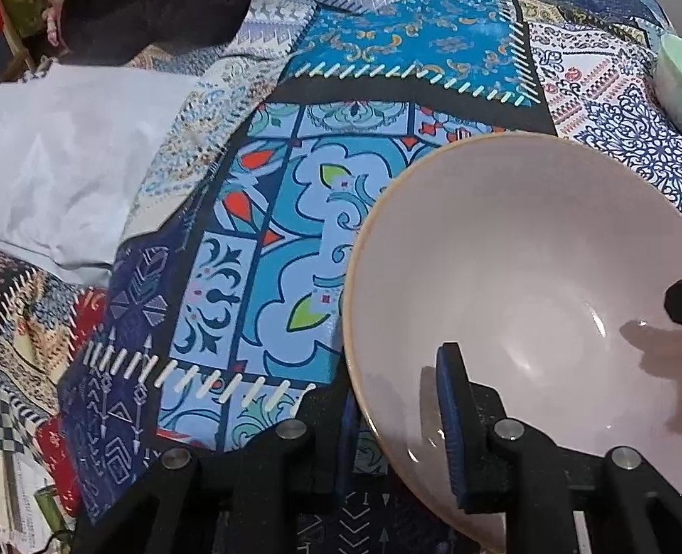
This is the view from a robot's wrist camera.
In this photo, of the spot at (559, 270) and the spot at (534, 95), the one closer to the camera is the spot at (559, 270).
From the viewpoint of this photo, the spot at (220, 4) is 407 mm away.
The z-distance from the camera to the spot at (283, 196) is 189 mm.
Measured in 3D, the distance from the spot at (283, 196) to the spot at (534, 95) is 191 mm.
